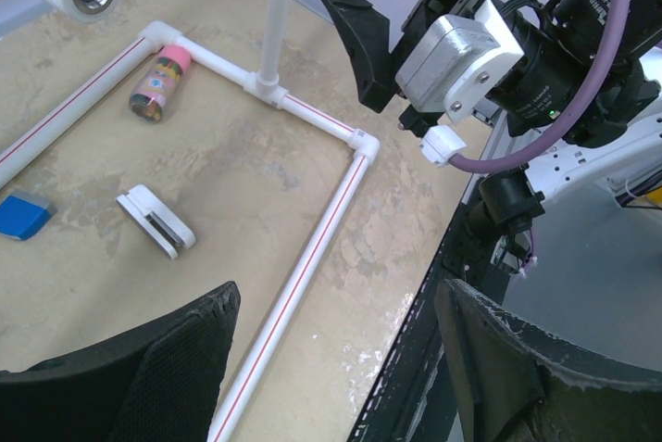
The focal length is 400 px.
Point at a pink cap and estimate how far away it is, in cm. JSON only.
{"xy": [173, 52], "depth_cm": 59.1}
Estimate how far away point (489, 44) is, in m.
0.217
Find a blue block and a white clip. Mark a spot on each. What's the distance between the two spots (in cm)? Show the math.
Blue block: pixel (23, 214), depth ~ 45.5 cm
White clip: pixel (143, 206), depth ~ 49.1 cm
Offset in the image plane ~ 12.0 cm
Depth offset = 49.1 - 45.5 = 3.6 cm
Distance = sqrt(offset in the image plane**2 + depth offset**2) = sqrt(12.0**2 + 3.6**2) = 12.5 cm
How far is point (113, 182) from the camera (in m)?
0.521
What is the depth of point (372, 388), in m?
0.510
